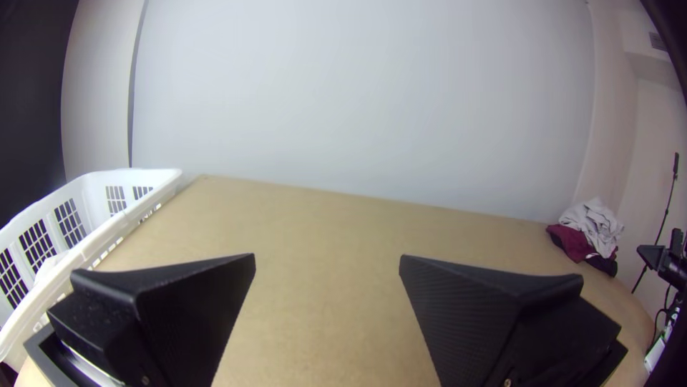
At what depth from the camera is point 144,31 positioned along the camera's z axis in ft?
1.601

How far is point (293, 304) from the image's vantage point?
0.772 ft

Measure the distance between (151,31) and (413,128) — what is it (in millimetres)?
866

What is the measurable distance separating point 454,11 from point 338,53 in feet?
1.267

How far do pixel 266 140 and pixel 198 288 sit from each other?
61.5cm

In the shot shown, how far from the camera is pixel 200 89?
577 mm

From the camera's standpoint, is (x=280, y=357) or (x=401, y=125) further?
(x=401, y=125)

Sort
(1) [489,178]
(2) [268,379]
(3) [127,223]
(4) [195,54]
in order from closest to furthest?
(2) [268,379], (3) [127,223], (4) [195,54], (1) [489,178]

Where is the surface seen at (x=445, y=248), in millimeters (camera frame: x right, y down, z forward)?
(208, 88, 390)

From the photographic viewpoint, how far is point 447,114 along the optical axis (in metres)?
0.610

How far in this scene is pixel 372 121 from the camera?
62.1 centimetres

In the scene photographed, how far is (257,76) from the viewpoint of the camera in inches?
22.52

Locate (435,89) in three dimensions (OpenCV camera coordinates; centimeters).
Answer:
(29.9, -29.8, 58.3)

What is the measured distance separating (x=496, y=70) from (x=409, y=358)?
78.8 centimetres

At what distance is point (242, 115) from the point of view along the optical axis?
24.00 inches

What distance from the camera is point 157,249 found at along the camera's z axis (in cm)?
25.7

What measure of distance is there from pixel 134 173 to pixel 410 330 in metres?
0.629

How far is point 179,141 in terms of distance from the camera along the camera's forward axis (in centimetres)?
62.9

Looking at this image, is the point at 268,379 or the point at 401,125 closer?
the point at 268,379

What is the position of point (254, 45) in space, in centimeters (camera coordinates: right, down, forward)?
(-18.8, -40.0, 53.9)

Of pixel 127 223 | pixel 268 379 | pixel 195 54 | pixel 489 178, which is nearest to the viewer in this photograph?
pixel 268 379

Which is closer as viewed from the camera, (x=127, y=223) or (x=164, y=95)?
(x=127, y=223)

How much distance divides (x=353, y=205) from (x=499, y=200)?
59.8cm
